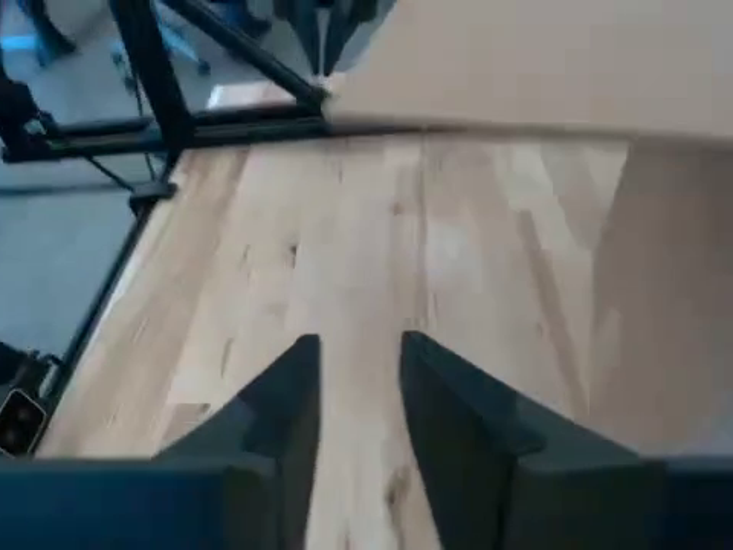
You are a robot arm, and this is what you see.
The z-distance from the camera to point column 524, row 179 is 0.55 meters.
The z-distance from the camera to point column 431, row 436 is 0.09 meters.
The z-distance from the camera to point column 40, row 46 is 3.15 meters.
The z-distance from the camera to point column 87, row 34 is 3.34 meters.
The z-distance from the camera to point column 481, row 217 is 0.51 meters.
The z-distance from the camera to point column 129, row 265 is 0.52 meters.
